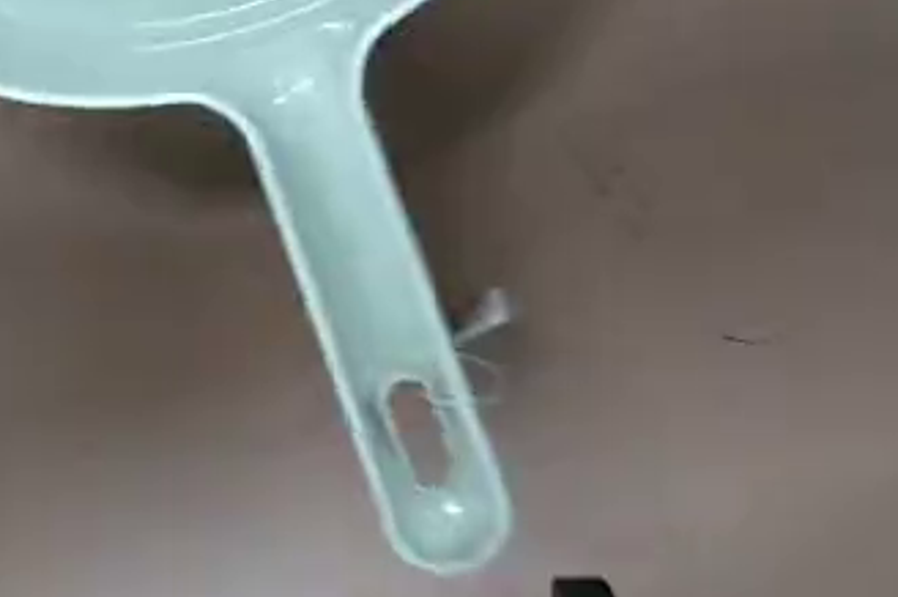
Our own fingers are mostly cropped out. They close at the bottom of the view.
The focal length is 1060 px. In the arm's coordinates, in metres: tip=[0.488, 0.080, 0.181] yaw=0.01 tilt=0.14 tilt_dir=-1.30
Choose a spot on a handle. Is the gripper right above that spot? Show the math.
Handle: pixel (308, 124)
Spot straight below the gripper: (261, 253)
Gap right in the image ≈ 0.013 m
Gap up in the image ≈ 0.051 m
Image right, in the arm's axes = (cos(yaw), sin(yaw)) = (cos(0.01), sin(0.01)) = (1.000, 0.010)
Image up, in the arm's axes = (-sin(yaw), cos(yaw)) = (-0.010, 1.000)
Move = gap right × image right + gap up × image up = 0.013 × (1.000, 0.010) + 0.051 × (-0.010, 1.000) = (0.012, 0.051) m
New position = tip + move = (0.488, 0.080) + (0.012, 0.051) = (0.500, 0.131) m
Length of the move = √(0.012² + 0.051²) = 0.052 m
Lined up (within 0.02 m)? 0.052 ≥ 0.02, so no
